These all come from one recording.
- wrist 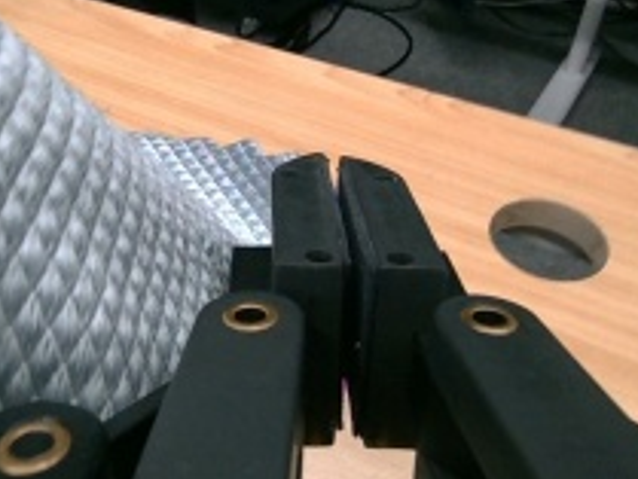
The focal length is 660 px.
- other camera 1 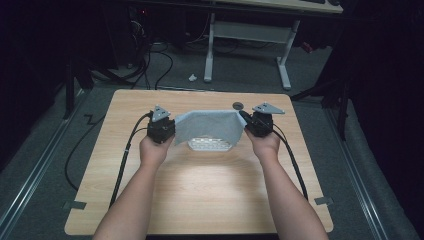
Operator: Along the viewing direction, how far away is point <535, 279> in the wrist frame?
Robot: 27.8 centimetres
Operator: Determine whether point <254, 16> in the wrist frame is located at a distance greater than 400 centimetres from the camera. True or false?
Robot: False
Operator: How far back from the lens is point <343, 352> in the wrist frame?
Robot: 8.6 centimetres
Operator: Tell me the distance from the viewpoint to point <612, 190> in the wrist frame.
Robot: 31.7 centimetres
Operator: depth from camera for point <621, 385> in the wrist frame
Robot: 24.6 centimetres
